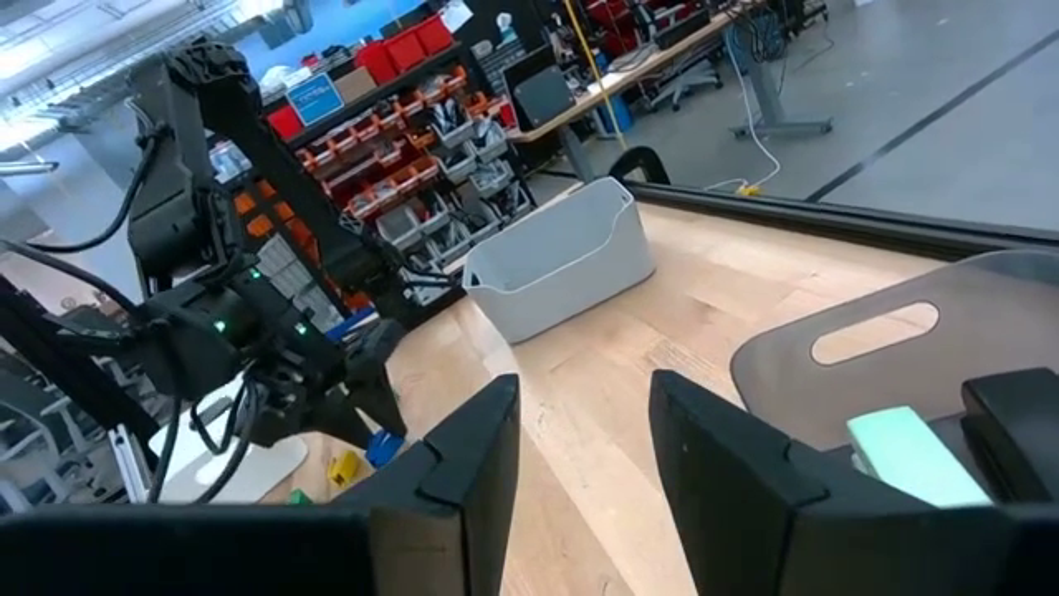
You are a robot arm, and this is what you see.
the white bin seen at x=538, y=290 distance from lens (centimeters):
53.7
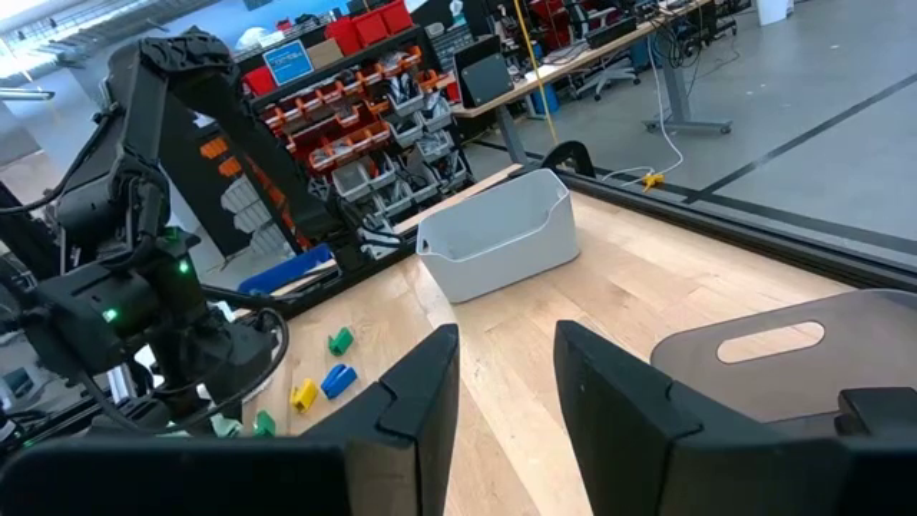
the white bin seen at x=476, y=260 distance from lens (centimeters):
54.7
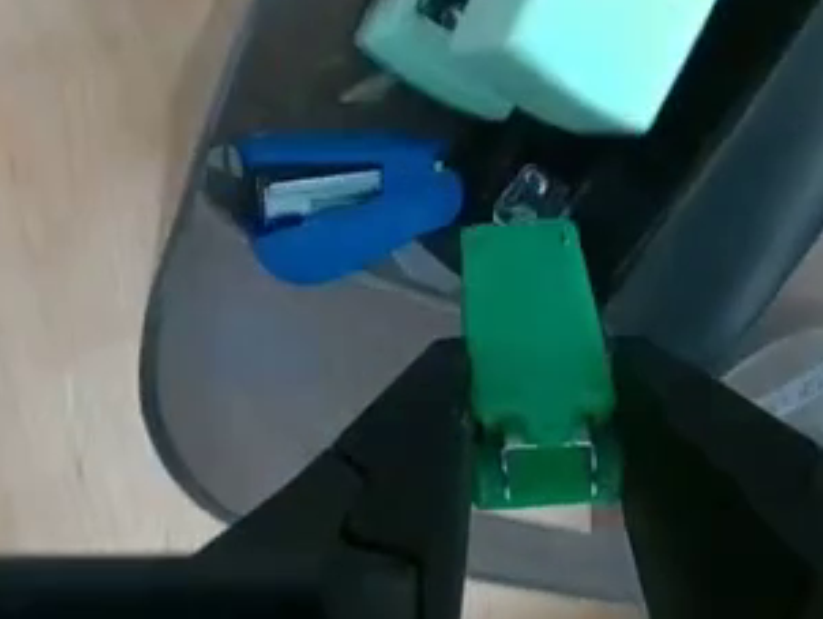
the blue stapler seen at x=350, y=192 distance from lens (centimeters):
14.9
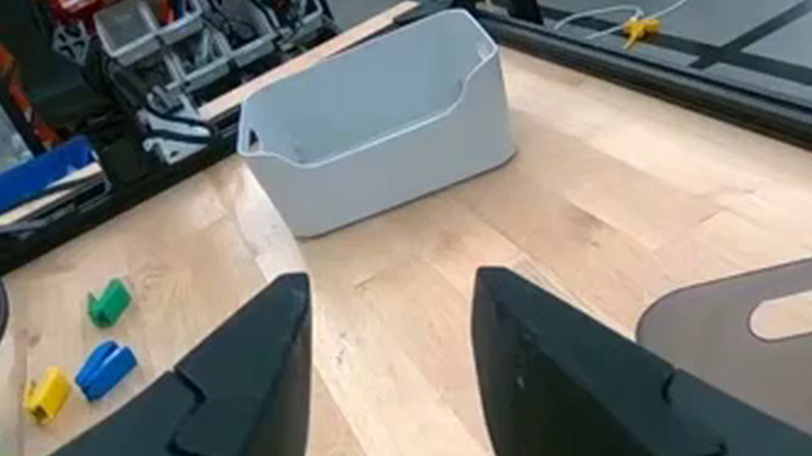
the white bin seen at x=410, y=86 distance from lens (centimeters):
65.9
